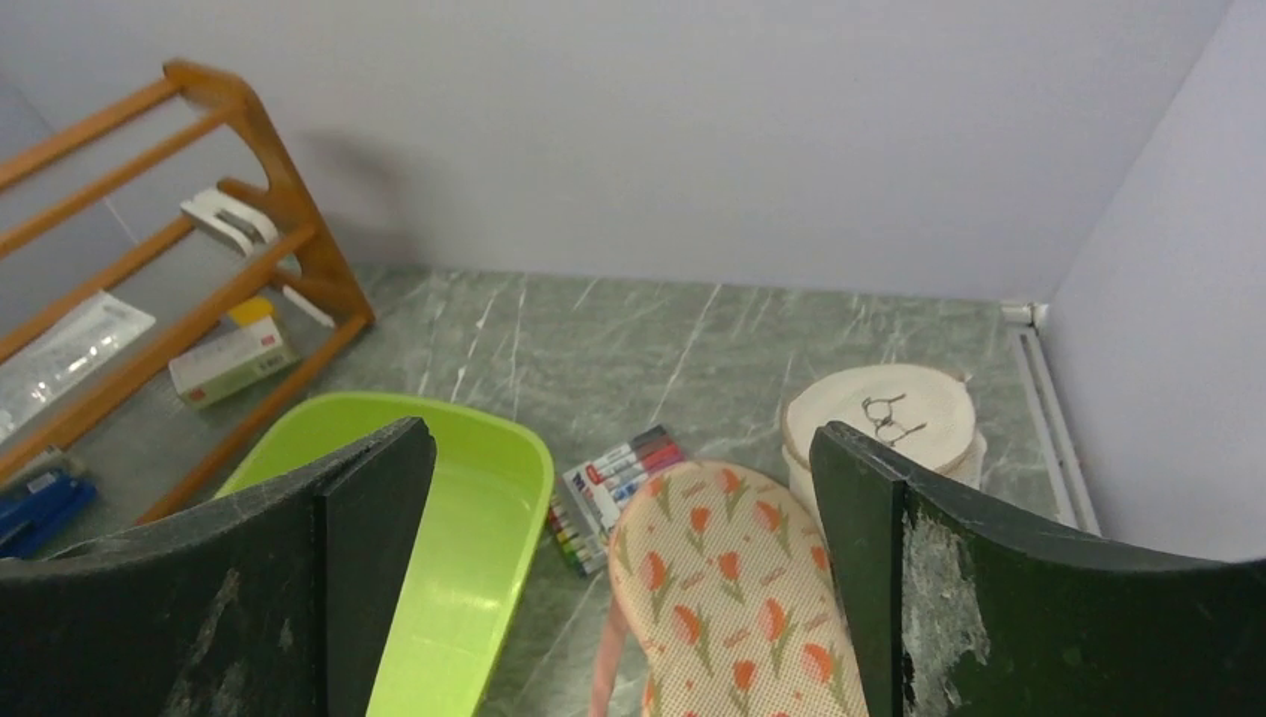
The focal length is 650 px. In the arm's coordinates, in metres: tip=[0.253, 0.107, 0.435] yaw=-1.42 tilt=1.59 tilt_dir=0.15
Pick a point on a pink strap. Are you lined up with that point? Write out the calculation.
Pink strap: at (617, 626)
Spot straight below the gripper: below the picture
Offset right in the picture ~ -0.041 m
Offset up in the picture ~ 0.098 m
Picture right, in the arm's axes = (cos(yaw), sin(yaw)) = (cos(-1.42), sin(-1.42)) = (0.150, -0.989)
Picture up, in the arm's axes = (-sin(yaw), cos(yaw)) = (0.989, 0.150)
Move = offset right * picture right + offset up * picture up = -0.041 * (0.150, -0.989) + 0.098 * (0.989, 0.150) = (0.091, 0.055) m
Target = tip + move = (0.253, 0.107) + (0.091, 0.055) = (0.344, 0.162) m
Length of the move = sqrt(0.091**2 + 0.055**2) = 0.106 m
Lined up (within 0.02 m)? 0.106 >= 0.02, so no
